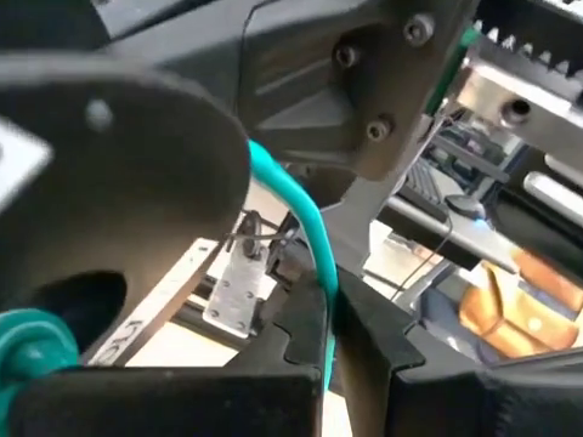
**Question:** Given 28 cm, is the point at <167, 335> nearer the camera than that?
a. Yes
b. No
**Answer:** b. No

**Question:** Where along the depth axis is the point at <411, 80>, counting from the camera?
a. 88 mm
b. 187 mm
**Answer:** a. 88 mm

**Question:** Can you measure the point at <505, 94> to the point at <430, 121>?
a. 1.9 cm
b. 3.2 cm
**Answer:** a. 1.9 cm

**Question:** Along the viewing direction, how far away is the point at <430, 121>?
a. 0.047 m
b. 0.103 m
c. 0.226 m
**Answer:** b. 0.103 m

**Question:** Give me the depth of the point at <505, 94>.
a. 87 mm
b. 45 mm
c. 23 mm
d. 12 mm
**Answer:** a. 87 mm

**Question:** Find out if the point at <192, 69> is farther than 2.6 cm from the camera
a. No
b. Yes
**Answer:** b. Yes

